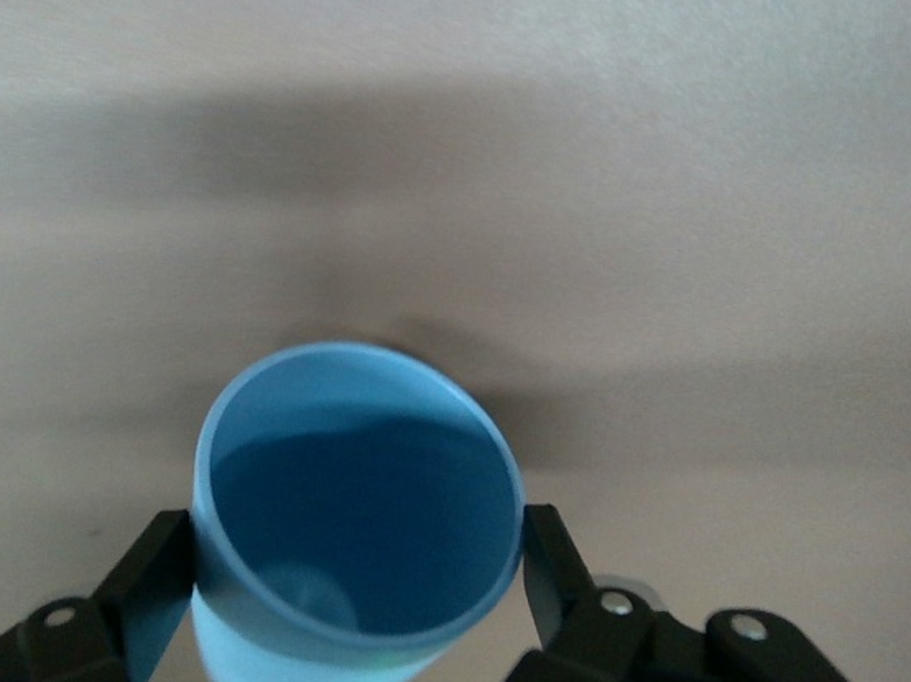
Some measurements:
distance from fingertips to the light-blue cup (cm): 3.5
